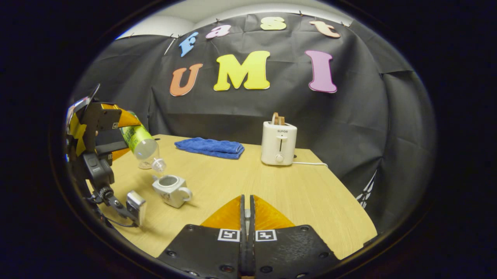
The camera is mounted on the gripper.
1. So how far is the blue cloth at (226, 149) from the white toaster at (278, 134)?
roughly 247 mm
2. What's the actual width across the white toaster?
roughly 125 mm
3. distance from camera to the white toaster?
roughly 422 mm
